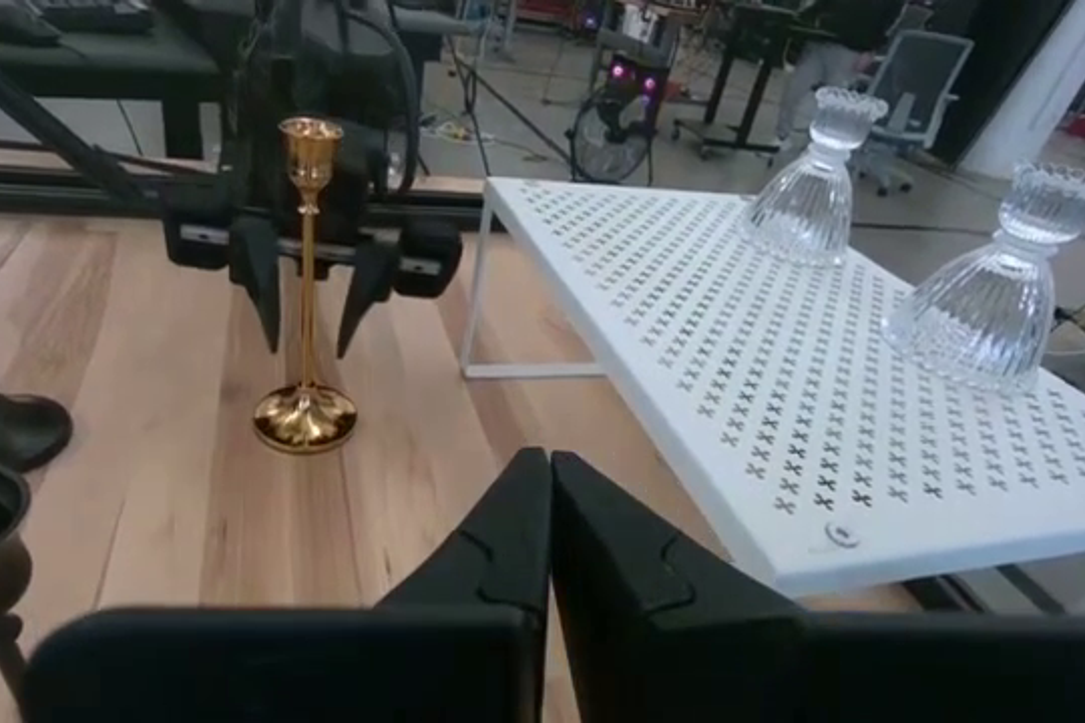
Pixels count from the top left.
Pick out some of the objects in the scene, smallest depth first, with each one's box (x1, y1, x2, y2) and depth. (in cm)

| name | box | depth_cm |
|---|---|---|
| clear glass candle holder | [743, 86, 888, 267] | 38.2 |
| gold candlestick | [253, 116, 358, 454] | 41.6 |
| black fan | [567, 54, 669, 185] | 353.6 |
| gray office chair | [856, 30, 972, 197] | 405.4 |

